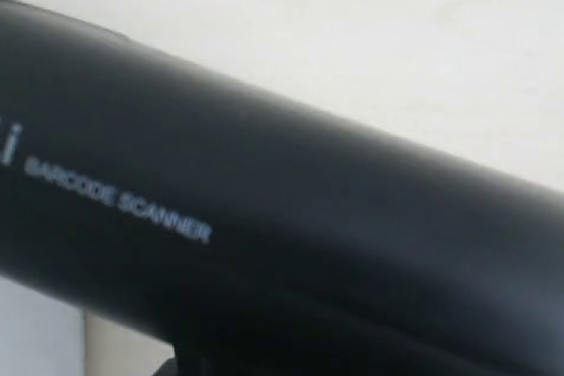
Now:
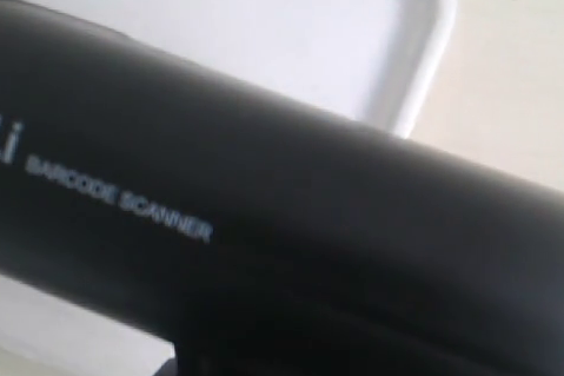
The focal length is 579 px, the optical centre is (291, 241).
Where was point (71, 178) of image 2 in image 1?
moved
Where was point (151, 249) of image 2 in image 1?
moved
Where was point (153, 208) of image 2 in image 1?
moved
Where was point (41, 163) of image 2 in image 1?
moved
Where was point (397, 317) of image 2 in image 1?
moved
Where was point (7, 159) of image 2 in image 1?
moved
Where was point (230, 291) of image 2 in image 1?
moved
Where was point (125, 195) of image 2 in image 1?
moved
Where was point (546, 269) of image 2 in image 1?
moved
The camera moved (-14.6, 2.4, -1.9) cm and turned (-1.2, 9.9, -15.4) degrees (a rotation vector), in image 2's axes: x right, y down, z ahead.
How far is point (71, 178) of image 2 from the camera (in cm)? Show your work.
Same point in image 1: it moved, so can't triangulate
Depth ≈ 7.1 cm
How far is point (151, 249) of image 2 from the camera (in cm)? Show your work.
Same point in image 1: it moved, so can't triangulate
Depth ≈ 7.1 cm
